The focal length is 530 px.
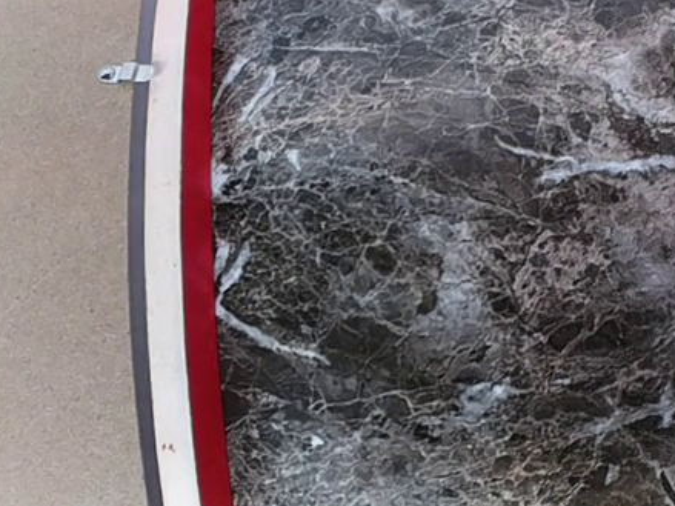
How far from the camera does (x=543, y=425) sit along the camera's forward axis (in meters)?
0.141

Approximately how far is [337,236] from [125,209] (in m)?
0.078

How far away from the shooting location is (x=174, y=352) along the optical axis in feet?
0.544

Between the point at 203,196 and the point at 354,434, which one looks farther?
the point at 203,196

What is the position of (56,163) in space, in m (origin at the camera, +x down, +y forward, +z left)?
(-0.037, 0.188, 0.112)

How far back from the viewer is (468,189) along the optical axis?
0.527 feet

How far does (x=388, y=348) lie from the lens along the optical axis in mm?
160

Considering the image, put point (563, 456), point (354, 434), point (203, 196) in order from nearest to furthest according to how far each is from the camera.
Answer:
point (563, 456)
point (354, 434)
point (203, 196)

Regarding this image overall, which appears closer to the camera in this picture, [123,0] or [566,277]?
[566,277]

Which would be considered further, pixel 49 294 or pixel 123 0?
pixel 123 0

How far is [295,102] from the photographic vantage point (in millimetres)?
185

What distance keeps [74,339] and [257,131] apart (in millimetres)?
101

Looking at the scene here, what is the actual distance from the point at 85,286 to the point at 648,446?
0.195 m

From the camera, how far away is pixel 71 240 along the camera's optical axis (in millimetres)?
181

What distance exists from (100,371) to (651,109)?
206 millimetres

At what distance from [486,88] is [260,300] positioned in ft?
0.340

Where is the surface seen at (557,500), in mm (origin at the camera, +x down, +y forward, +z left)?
(73, 136, -66)

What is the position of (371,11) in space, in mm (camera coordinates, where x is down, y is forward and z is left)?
(-90, 183, -12)

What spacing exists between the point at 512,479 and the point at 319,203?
0.108 meters

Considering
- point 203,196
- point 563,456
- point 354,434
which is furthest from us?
point 203,196

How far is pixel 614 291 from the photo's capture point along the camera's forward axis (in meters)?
0.141

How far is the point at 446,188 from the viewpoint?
6.41 inches

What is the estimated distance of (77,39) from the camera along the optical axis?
198 millimetres
